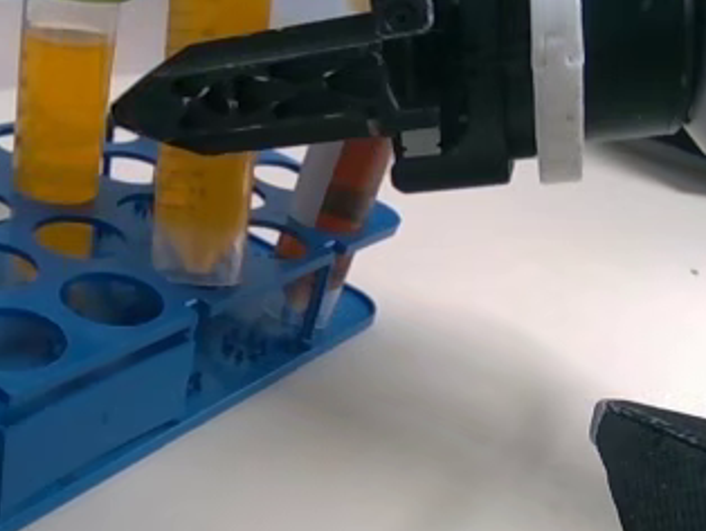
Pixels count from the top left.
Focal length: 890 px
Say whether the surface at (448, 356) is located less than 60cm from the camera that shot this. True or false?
True.
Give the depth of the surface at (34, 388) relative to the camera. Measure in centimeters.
I'd estimate 18.8cm.
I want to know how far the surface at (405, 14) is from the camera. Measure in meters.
It's roughly 0.199m from the lens.
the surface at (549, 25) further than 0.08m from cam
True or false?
True.
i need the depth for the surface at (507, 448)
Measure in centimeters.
The surface at (507, 448) sits about 29.3cm away.
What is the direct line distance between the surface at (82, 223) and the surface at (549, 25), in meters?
About 0.145m.
